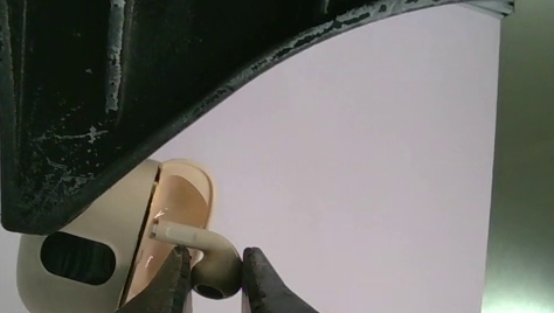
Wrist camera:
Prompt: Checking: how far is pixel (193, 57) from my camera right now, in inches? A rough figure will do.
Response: 4

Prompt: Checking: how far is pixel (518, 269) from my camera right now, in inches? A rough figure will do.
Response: 52

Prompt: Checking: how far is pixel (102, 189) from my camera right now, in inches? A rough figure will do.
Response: 4

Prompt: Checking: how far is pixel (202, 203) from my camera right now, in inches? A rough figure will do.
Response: 6

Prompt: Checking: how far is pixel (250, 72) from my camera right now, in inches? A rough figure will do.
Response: 4

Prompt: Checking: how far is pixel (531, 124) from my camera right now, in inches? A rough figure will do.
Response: 55

